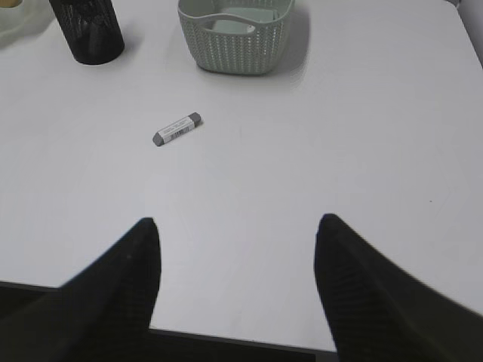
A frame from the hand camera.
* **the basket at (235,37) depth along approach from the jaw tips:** 15.3 inches
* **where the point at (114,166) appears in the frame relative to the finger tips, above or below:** above
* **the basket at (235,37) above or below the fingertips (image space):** above
